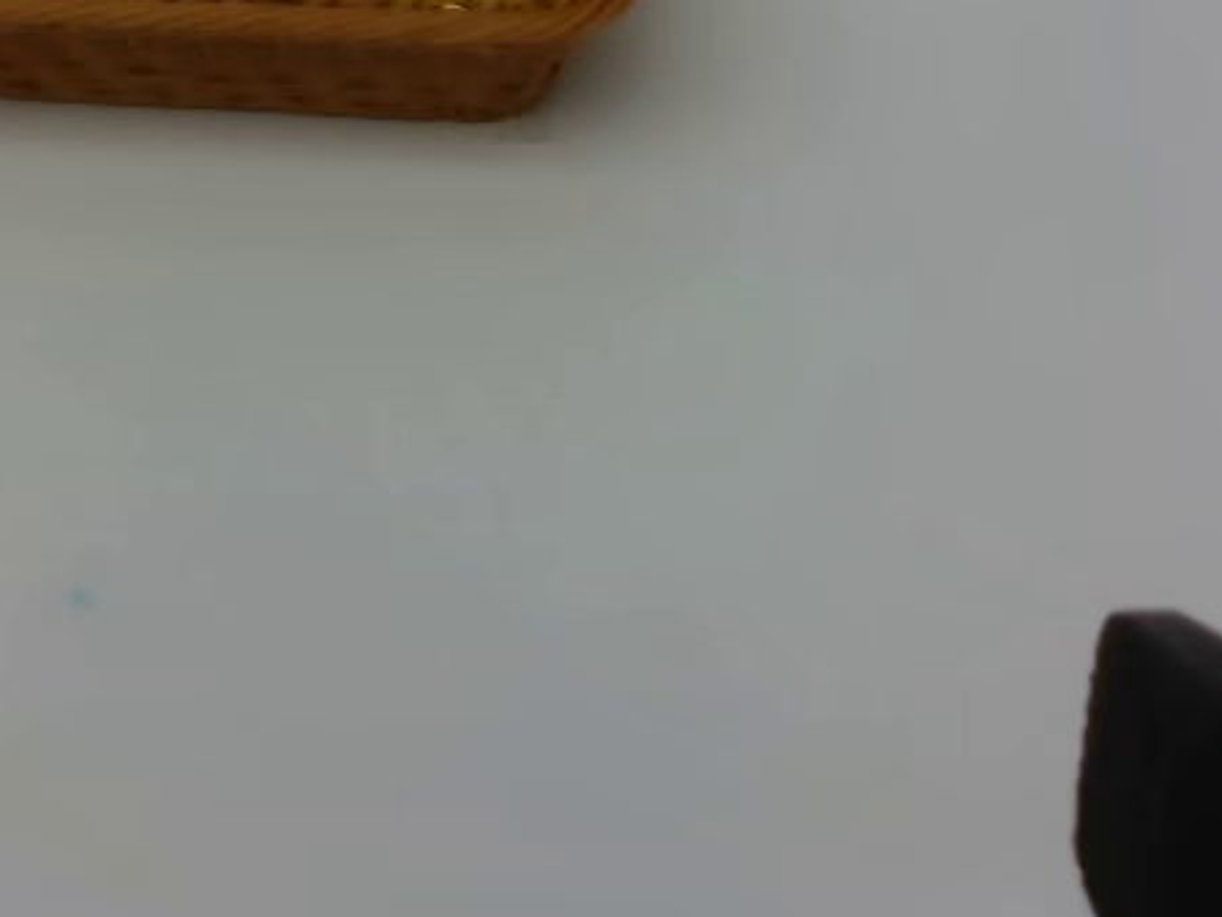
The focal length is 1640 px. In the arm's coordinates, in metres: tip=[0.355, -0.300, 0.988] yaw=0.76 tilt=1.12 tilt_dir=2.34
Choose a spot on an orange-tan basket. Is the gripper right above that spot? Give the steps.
Orange-tan basket: pixel (200, 45)
Where the gripper would land: below the picture
Error right in the picture: about -0.065 m
Error up in the picture: about 0.341 m
Picture right, in the arm's axes = (cos(yaw), sin(yaw)) = (cos(0.76), sin(0.76)) = (0.725, 0.689)
Picture up, in the arm's axes = (-sin(yaw), cos(yaw)) = (-0.689, 0.725)
Move = error right * picture right + error up * picture up = -0.065 * (0.725, 0.689) + 0.341 * (-0.689, 0.725) = (-0.282, 0.202) m
New position = tip + move = (0.355, -0.300) + (-0.282, 0.202) = (0.073, -0.098) m
Distance to move = sqrt((-0.282)^2 + 0.202^2) = 0.347 m
Lined up (within 0.02 m)? 0.347 >= 0.02, so no
